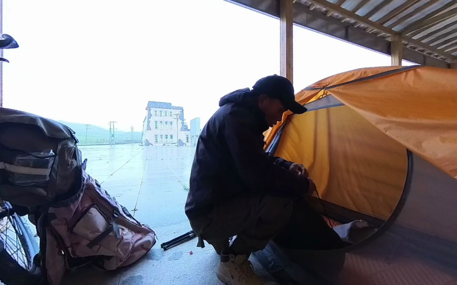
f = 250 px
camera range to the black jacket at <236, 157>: 1.079 metres.
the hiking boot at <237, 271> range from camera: 1.173 metres.
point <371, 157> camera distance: 1.684 metres.
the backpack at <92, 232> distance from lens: 1.268 metres.
